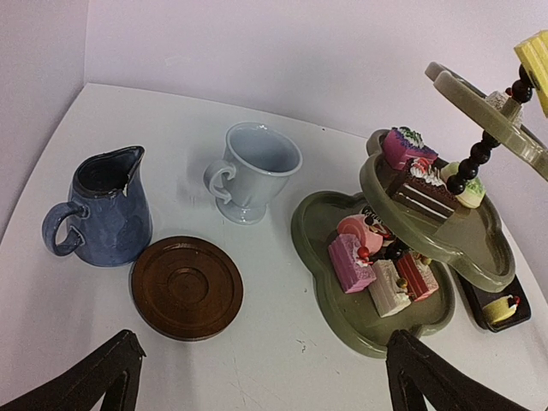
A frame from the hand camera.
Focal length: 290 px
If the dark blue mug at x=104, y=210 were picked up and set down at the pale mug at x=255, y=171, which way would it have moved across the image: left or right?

right

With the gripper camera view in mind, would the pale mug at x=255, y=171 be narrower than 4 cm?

No.

